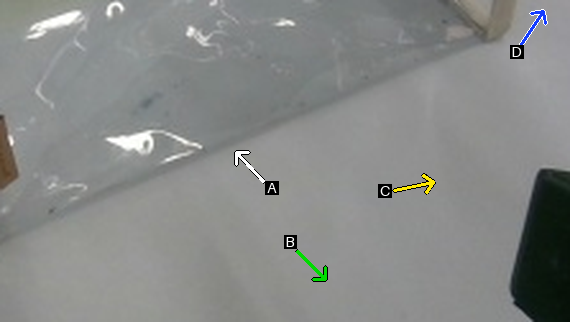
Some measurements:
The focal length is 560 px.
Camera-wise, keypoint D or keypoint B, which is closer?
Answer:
keypoint B
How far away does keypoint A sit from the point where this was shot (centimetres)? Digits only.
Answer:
22.8
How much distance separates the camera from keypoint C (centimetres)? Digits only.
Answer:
23.0
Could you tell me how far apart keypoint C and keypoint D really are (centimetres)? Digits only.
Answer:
11.9
